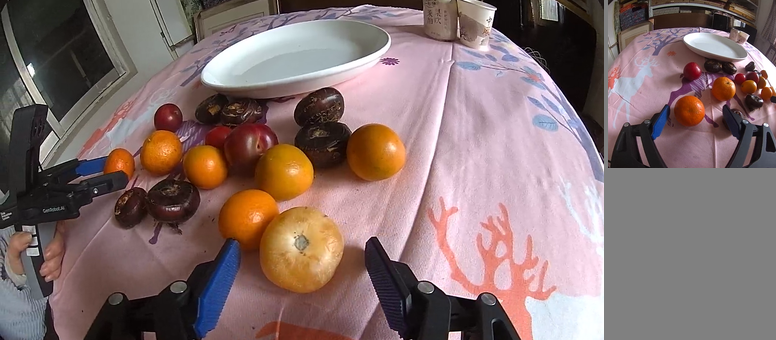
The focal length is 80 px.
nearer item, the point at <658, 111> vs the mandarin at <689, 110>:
The mandarin at <689, 110>
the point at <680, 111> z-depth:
0.10 meters
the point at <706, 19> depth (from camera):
0.88 meters
